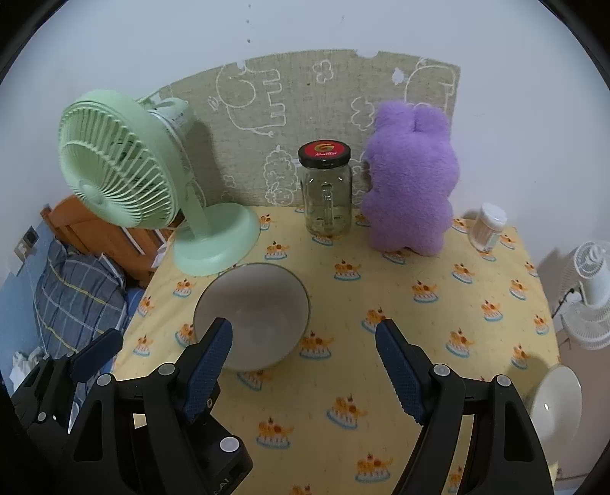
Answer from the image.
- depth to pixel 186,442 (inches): 1.8
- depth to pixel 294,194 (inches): 17.0
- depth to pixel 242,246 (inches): 14.6
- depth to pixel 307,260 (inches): 13.8
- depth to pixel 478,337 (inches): 9.3
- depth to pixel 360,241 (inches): 14.4
